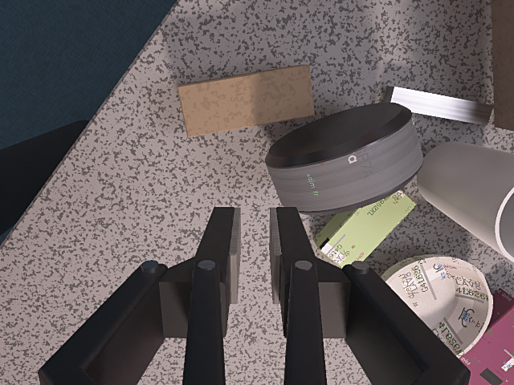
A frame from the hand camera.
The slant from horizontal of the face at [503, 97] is 90 deg.
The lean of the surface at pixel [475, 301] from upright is 24 deg.
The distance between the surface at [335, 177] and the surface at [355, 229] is 0.090 meters.
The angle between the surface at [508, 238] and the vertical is 2 deg.
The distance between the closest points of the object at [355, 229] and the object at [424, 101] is 0.043 meters.
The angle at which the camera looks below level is 72 deg.
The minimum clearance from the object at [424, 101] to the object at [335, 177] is 0.012 meters.
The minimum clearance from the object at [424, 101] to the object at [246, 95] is 0.053 meters.
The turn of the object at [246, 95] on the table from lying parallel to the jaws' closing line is 9 deg.
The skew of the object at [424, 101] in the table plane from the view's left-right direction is 10 deg.
